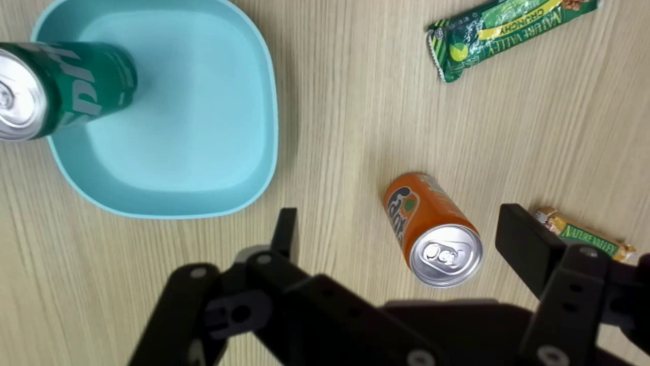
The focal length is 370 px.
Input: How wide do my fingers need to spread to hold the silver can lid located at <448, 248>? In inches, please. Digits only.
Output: 2.0
